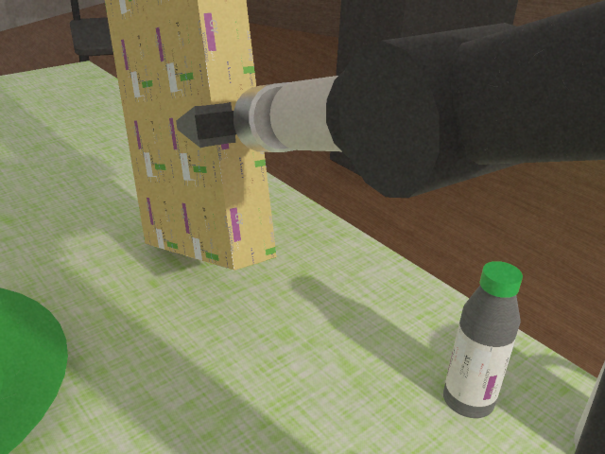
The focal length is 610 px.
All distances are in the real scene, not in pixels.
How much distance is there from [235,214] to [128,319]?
0.167m

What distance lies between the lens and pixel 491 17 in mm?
2294

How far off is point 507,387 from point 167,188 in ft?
1.270

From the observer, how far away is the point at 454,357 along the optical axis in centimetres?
52.3

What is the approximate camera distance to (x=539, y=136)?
9.85 inches

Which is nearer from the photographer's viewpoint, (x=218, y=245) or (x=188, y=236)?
(x=218, y=245)

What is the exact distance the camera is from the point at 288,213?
2.665ft

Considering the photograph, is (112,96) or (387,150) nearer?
(387,150)

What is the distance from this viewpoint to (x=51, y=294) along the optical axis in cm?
65.0

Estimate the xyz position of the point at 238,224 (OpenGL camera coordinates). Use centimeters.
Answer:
(-5.9, 0.2, -56.7)

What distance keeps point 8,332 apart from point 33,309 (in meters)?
0.030

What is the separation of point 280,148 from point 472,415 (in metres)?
0.286

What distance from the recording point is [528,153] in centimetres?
26.5

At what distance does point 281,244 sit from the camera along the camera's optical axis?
74.9 centimetres

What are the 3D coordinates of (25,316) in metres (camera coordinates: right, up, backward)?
(-0.268, -0.086, -0.593)

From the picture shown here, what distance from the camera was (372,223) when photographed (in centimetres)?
210.1

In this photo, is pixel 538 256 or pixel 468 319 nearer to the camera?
pixel 468 319
